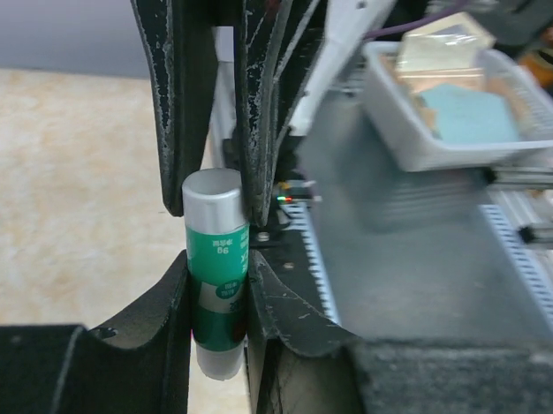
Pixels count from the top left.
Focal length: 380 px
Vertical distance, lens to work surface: 45.2 cm
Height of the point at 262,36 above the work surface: 40.2 cm
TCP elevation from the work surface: 32.0 cm
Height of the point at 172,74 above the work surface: 38.8 cm
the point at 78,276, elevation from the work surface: 0.0 cm
